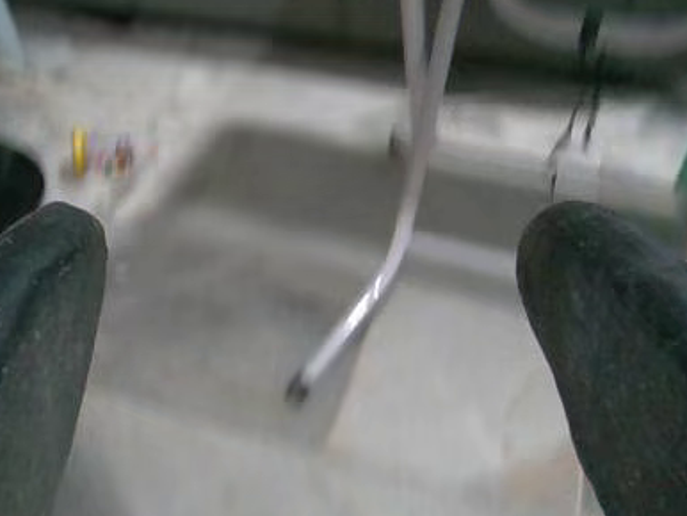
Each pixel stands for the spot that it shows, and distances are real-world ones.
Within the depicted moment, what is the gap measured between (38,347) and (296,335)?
3.144 ft

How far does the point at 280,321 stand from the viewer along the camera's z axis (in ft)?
3.40

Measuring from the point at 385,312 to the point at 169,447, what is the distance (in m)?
0.35

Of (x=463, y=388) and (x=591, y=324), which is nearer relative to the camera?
(x=591, y=324)

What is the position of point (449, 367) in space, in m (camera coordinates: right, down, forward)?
(0.137, 0.142, 0.987)

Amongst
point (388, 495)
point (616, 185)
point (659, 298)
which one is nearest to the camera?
point (659, 298)

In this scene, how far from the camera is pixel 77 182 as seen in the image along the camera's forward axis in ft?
4.14

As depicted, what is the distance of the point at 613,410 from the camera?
8.4cm

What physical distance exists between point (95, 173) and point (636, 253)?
1306 mm

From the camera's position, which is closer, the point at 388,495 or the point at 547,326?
the point at 547,326

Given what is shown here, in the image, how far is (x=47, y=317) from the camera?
0.239ft

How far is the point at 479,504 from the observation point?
2.852 feet

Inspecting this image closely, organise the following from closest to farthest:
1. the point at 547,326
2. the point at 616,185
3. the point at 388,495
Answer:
the point at 547,326 < the point at 388,495 < the point at 616,185

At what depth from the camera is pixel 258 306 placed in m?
1.06

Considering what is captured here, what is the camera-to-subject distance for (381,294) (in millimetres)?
964

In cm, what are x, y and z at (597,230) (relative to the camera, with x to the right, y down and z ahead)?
(3.0, -0.3, 8.8)

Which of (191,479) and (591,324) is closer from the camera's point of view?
(591,324)

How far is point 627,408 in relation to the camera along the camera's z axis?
81 mm

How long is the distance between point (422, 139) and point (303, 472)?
428 millimetres

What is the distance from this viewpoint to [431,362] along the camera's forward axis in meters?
0.99

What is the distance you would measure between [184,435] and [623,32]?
2.295ft

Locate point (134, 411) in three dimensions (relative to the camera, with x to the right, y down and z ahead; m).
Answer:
(-0.272, 0.198, 0.932)

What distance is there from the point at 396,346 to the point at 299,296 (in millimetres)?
162
